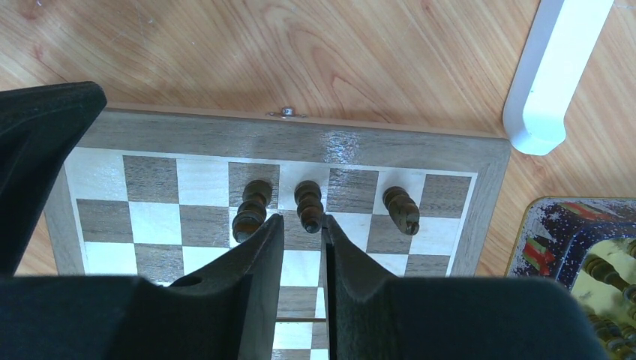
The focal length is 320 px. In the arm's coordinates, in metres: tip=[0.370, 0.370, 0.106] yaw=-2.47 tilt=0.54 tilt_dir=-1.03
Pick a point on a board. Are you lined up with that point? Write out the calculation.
Board: pixel (187, 139)
Going straight down, the gripper lands at: (300, 199)
Gap right in the picture ≈ -0.064 m
Gap up in the picture ≈ 0.028 m
Picture right, in the arm's axes = (cos(yaw), sin(yaw)) = (cos(-2.47), sin(-2.47)) = (-0.783, -0.622)
Picture up, in the arm's axes = (-sin(yaw), cos(yaw)) = (0.622, -0.783)
Move = gap right × picture right + gap up × picture up = -0.064 × (-0.783, -0.622) + 0.028 × (0.622, -0.783) = (0.068, 0.018) m
New position = tip + move = (0.370, 0.370) + (0.068, 0.018) = (0.438, 0.388) m
Length of the move = √(0.068² + 0.018²) = 0.070 m
Lined up (within 0.02 m)? 0.070 ≥ 0.02, so no
